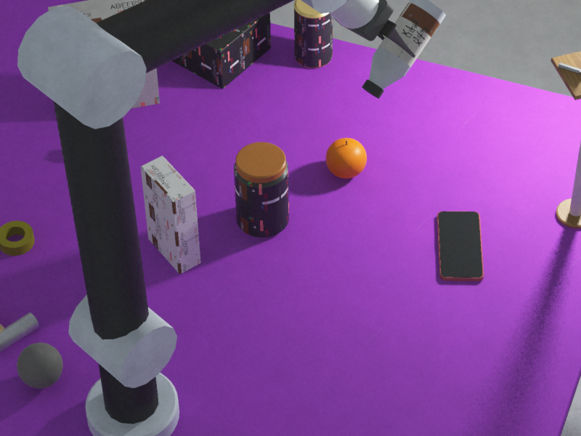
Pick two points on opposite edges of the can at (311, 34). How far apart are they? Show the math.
True span ≈ 6.4 cm
Opposite edges: (294, 34), (332, 34)
Span in pixels = 332 - 294 = 38 px
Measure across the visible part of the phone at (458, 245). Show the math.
True span ≈ 6.8 cm
Opposite edges: (438, 246), (481, 245)
Span in pixels = sqrt((481 - 438)^2 + (246 - 245)^2) = 43 px
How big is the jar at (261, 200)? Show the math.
True span ≈ 15.4 cm
Opposite edges: (260, 142), (262, 237)
Span in pixels = sqrt((262 - 260)^2 + (237 - 142)^2) = 95 px
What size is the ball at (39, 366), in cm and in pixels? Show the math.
True span ≈ 6.5 cm
Opposite edges: (39, 343), (39, 388)
Span in pixels = 388 - 343 = 45 px
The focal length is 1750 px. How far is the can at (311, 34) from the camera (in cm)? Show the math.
Depth = focal length * true span / span in pixels = 1750 * 6.4 / 38 = 294.7 cm
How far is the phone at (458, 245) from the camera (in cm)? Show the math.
Depth = focal length * true span / span in pixels = 1750 * 6.8 / 43 = 276.7 cm
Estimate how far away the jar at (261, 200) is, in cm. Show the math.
Depth = focal length * true span / span in pixels = 1750 * 15.4 / 95 = 283.7 cm
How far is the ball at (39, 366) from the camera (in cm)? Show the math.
Depth = focal length * true span / span in pixels = 1750 * 6.5 / 45 = 252.8 cm
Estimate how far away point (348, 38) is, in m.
4.378
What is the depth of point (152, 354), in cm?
236.5
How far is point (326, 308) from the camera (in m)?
2.659
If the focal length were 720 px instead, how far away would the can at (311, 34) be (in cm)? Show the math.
Depth = focal length * true span / span in pixels = 720 * 6.4 / 38 = 121.3 cm
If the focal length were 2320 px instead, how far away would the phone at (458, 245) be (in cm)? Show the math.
Depth = focal length * true span / span in pixels = 2320 * 6.8 / 43 = 366.9 cm
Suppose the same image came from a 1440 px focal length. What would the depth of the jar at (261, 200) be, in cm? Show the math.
Depth = focal length * true span / span in pixels = 1440 * 15.4 / 95 = 233.4 cm
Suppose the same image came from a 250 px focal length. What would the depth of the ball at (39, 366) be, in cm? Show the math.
Depth = focal length * true span / span in pixels = 250 * 6.5 / 45 = 36.1 cm
